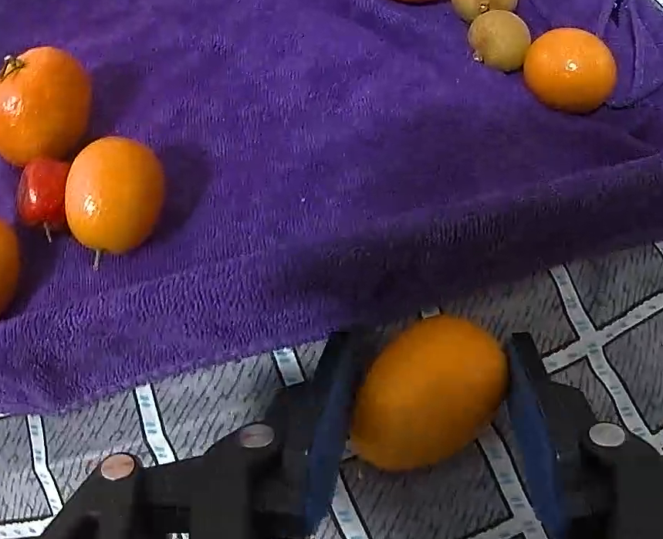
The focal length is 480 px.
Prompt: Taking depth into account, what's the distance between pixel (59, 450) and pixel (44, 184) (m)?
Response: 0.078 metres

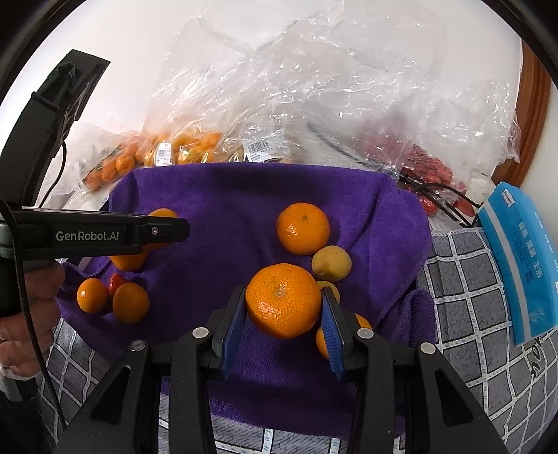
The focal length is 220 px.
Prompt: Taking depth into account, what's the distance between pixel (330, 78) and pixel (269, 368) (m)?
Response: 0.238 metres

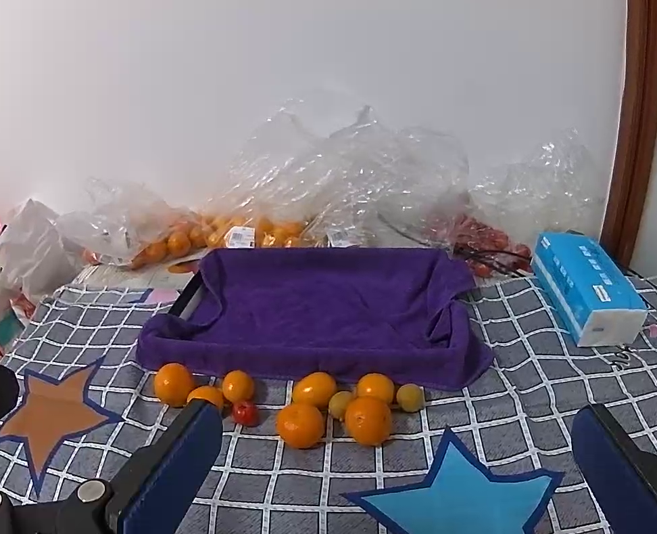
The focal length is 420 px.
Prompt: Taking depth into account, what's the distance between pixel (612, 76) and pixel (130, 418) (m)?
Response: 0.834 metres

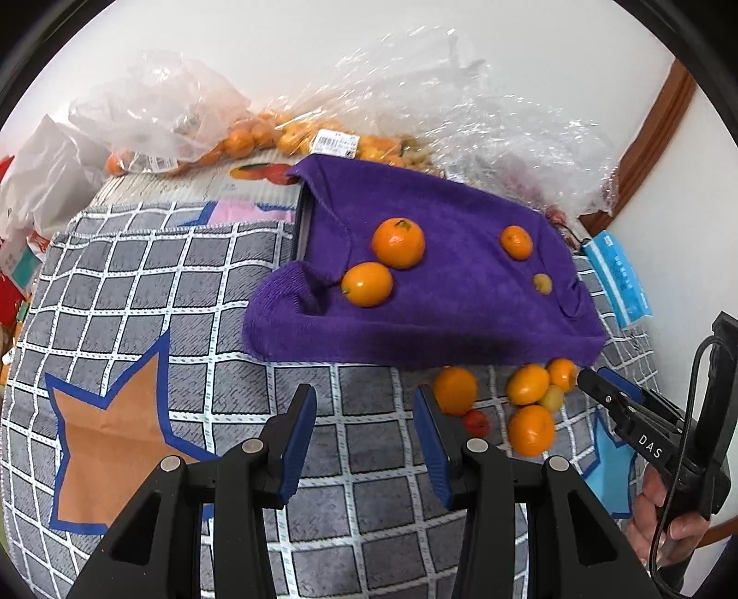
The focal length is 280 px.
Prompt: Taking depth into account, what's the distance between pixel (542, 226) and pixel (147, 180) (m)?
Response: 0.516 metres

